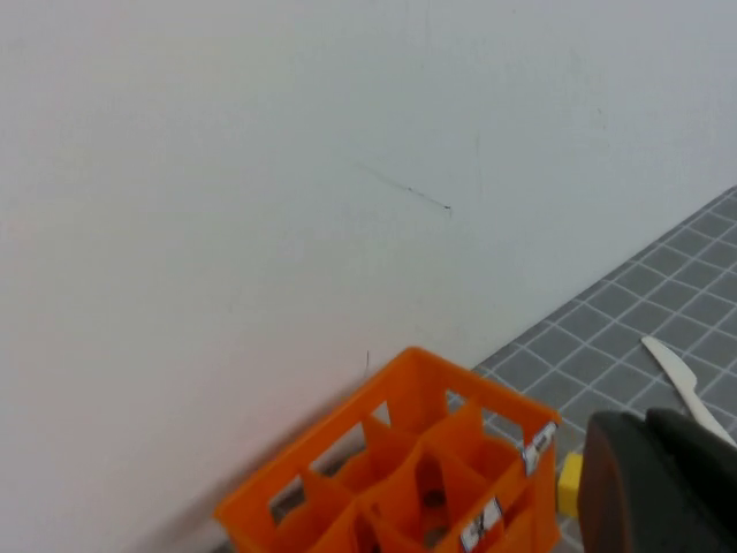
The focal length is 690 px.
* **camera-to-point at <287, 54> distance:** 17.3 inches.
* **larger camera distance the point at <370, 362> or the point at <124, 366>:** The point at <370, 362>.
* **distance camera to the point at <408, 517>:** 19.7 inches.
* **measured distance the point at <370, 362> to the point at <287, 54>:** 10.9 inches.
